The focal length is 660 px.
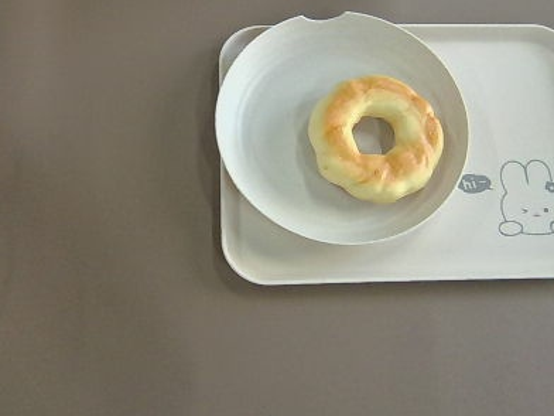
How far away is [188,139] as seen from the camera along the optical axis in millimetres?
527

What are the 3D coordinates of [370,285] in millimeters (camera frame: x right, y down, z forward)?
(70, 57, 504)

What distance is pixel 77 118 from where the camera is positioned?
0.524m

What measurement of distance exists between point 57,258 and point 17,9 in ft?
0.745

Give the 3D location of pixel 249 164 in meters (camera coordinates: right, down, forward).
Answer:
(-0.022, -0.034, 0.515)

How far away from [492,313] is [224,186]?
22.2 cm

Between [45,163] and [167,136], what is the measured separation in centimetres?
9.8

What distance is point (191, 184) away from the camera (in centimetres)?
51.5

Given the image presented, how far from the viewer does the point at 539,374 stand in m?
0.496

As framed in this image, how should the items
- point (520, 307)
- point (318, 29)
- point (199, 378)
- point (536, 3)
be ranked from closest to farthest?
point (199, 378), point (520, 307), point (318, 29), point (536, 3)

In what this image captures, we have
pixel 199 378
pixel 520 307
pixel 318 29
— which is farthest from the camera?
pixel 318 29

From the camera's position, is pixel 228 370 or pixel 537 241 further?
pixel 537 241

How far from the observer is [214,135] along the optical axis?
53.0 cm

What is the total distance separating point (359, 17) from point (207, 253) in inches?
9.16

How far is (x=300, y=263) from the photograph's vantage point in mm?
503

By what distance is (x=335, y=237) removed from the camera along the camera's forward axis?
49.8 centimetres

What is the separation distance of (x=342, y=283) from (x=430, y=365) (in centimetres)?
8.4

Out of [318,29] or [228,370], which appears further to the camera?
[318,29]

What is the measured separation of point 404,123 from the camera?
20.28 inches

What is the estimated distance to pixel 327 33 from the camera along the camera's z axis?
1.800 ft

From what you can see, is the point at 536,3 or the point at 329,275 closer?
the point at 329,275

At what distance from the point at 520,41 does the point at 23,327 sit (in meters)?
0.472

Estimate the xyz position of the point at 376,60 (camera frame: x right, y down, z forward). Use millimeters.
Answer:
(84, -124, 552)
